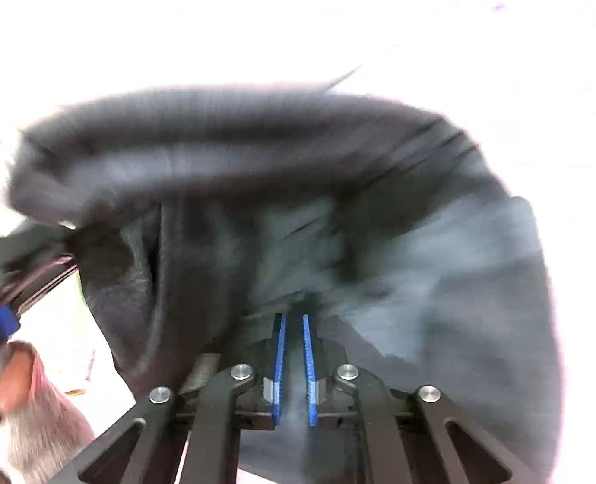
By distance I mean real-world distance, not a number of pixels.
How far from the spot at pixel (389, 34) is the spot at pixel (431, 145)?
About 0.370 meters

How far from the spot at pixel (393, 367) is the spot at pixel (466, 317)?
About 0.039 meters

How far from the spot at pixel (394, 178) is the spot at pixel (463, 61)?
About 0.267 meters

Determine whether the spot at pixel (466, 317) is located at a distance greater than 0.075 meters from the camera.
Yes

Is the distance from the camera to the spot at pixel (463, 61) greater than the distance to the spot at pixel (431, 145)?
Yes

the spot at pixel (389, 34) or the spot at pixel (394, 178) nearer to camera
The spot at pixel (394, 178)

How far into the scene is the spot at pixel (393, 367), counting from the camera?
About 0.101 meters

